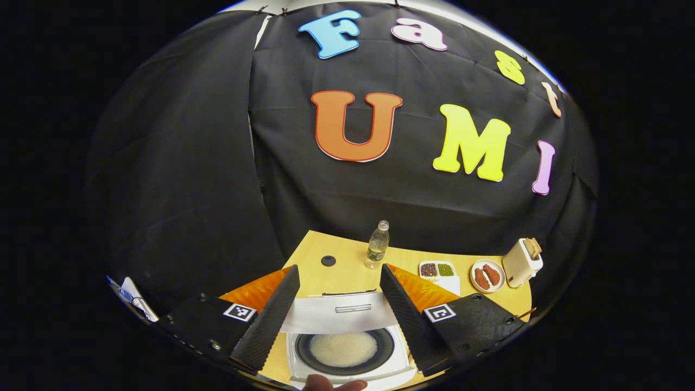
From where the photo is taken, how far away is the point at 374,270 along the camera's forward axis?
521 mm

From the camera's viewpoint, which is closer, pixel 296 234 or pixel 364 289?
pixel 364 289

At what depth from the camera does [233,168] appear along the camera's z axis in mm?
532

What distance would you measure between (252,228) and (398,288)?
2.379ft

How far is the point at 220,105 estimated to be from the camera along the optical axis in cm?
39.5

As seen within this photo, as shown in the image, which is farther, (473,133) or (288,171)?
(288,171)

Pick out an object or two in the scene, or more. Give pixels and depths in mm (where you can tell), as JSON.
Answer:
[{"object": "white rice cooker", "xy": [403, 362]}, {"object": "raised lid", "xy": [340, 315], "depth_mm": 113}]

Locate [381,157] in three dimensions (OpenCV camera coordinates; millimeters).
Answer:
(121, -155, 568)

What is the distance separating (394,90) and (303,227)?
0.734 m

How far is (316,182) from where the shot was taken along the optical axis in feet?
2.143

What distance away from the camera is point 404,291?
0.325 feet

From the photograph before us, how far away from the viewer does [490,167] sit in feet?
1.584

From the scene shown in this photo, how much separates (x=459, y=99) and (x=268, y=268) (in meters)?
1.207

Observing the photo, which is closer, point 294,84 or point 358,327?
point 358,327

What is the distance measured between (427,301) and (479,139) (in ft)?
2.101

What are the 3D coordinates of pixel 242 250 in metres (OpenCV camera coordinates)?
(-0.465, 0.270, 0.640)

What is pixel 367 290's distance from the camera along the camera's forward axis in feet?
1.453

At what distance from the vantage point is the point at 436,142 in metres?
0.503
